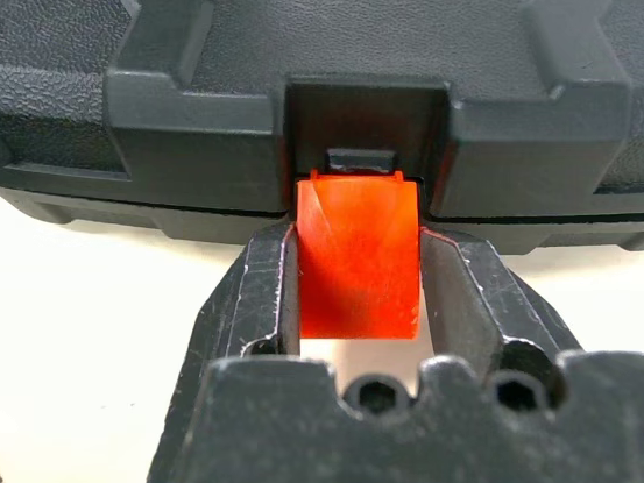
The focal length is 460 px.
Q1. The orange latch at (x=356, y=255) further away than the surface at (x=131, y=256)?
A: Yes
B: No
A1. B

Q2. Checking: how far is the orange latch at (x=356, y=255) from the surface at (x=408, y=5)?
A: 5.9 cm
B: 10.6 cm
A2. A

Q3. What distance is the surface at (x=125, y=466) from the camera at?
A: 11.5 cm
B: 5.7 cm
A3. A

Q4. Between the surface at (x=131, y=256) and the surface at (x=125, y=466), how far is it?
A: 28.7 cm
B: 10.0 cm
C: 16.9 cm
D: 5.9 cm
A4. D

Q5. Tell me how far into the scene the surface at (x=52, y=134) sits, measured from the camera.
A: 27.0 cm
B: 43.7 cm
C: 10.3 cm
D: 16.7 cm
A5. C

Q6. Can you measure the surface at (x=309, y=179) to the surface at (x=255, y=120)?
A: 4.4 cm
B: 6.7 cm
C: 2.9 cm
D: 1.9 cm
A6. D

